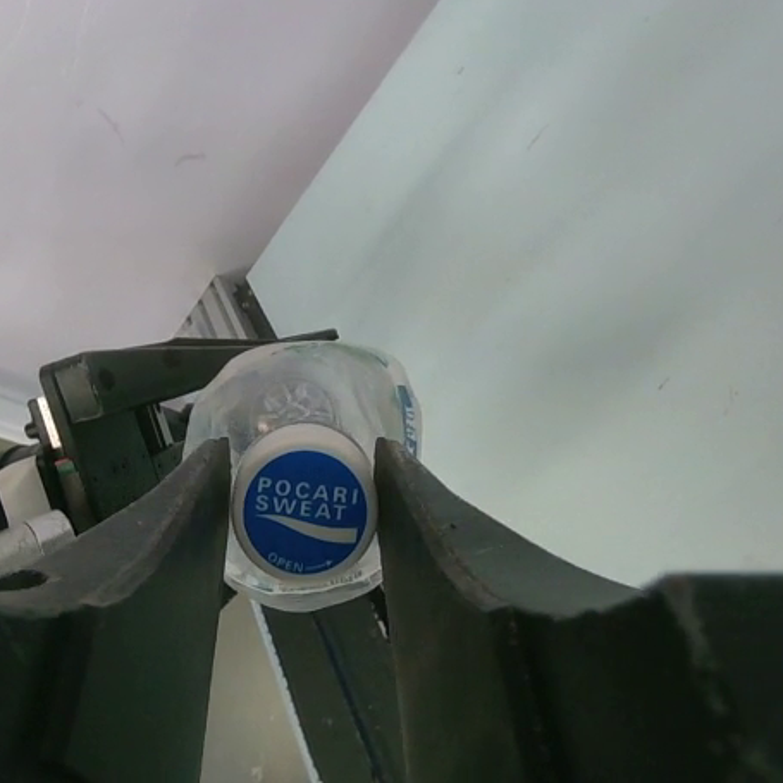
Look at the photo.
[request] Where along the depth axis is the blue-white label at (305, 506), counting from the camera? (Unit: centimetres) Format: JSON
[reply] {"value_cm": 13}
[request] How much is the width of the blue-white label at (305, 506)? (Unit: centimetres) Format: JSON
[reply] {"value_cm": 2}
